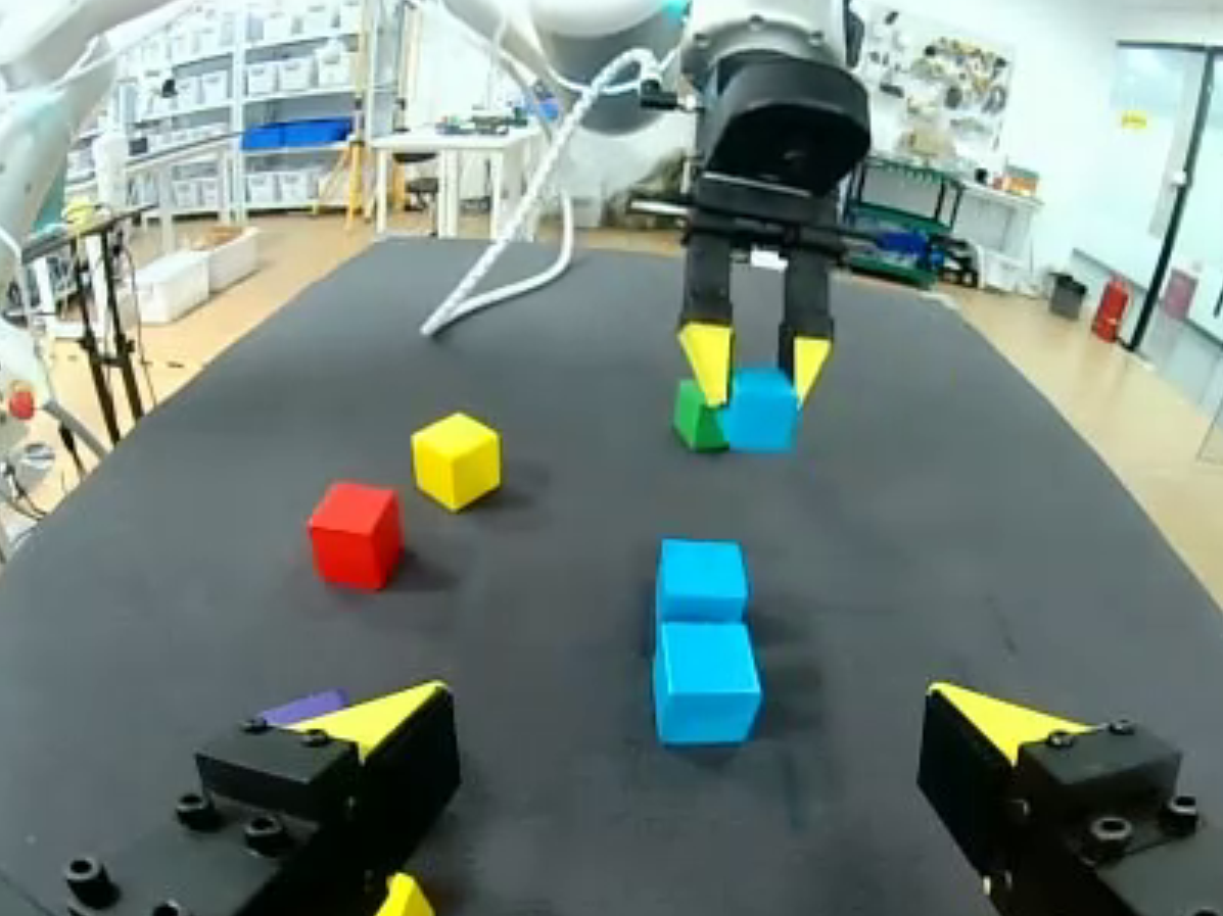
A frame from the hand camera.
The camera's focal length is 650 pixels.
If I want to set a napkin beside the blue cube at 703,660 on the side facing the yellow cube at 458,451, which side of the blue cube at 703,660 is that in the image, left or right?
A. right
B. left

B. left

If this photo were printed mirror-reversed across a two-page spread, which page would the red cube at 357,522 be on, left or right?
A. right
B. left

A. right

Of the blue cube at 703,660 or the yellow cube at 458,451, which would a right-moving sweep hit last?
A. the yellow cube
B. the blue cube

B. the blue cube

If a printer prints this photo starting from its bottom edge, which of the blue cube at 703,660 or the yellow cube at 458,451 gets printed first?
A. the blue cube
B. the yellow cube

A. the blue cube

